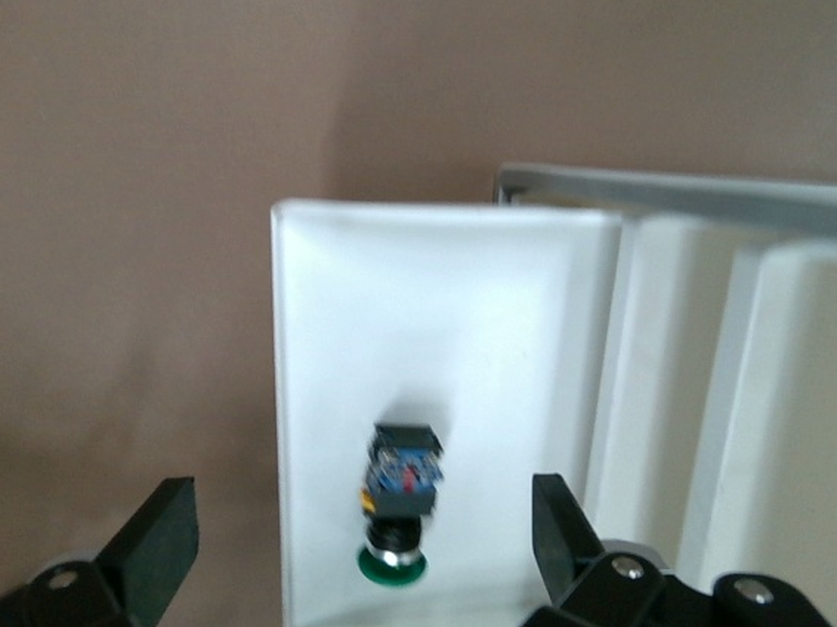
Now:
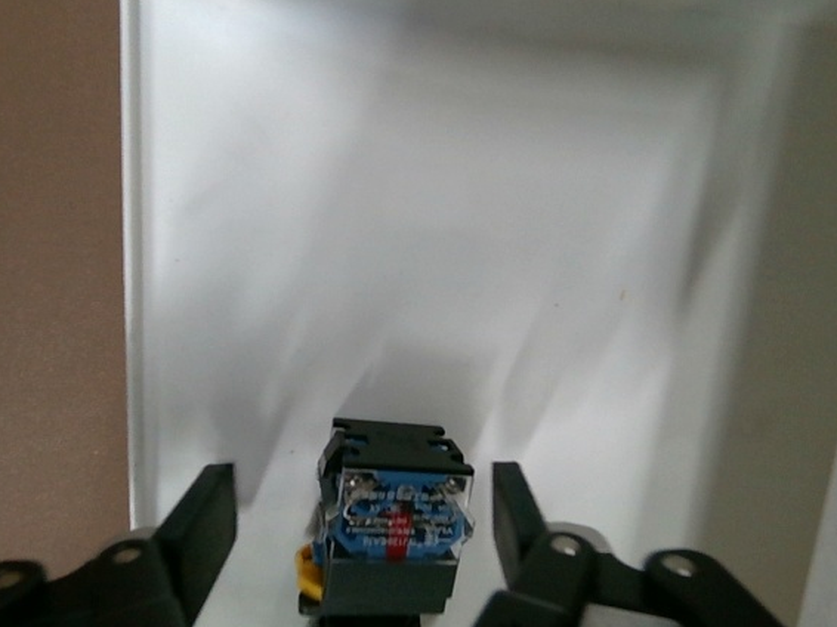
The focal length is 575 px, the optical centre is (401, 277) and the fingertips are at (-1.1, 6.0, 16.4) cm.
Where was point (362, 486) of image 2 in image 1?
[390, 456]
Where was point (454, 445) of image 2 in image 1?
[434, 434]
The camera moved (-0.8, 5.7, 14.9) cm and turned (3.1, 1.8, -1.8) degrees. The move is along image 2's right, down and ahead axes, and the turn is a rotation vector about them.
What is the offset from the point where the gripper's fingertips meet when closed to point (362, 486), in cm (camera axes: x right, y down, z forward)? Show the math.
Same point in image 1: (390, 456)
Lens distortion: small
Corrected for the turn = (390, 456) rotated by (-3.1, -1.8, 1.8) degrees = (365, 490)
Shift in y = 490 - 486 = 4 px, too small to triangulate
Depth ≈ 13.3 cm
Right of the camera = (x - centre x) · depth / focal length = (362 - 401) · 13.3 / 575 = -0.9 cm
Down from the camera = (y - centre y) · depth / focal length = (486 - 277) · 13.3 / 575 = 4.8 cm
Offset = (right, down, depth) - fingertips = (-0.9, 4.8, 13.3) - (-1.1, 6.0, 16.4) = (0.2, -1.2, -3.1) cm
Between the fingers? maybe
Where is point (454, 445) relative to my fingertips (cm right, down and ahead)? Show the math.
Same point in image 1: (434, 434)
Lens distortion: small
Corrected for the turn = (434, 434) rotated by (-3.1, -1.8, 1.8) degrees = (411, 468)
Shift in x = 411 - 454 = -43 px
Pixels from centre = 411 - 401 = 10 px
Depth = (focal length · move right - pixels from centre · move ahead) / shift = (575 · (-0.8) - 10 · 14.9) / (-43) = (-460 - 149) / (-43) = -609 / (-43) = 14.2 cm
Right of the camera = (x - centre x) · depth / focal length = (454 - 401) · 14.2 / 575 = 1.3 cm
Down from the camera = (y - centre y) · depth / focal length = (445 - 277) · 14.2 / 575 = 4.1 cm
Offset = (right, down, depth) - fingertips = (1.3, 4.1, 14.2) - (-1.1, 6.0, 16.4) = (2.4, -1.9, -2.2) cm
Between the fingers? no
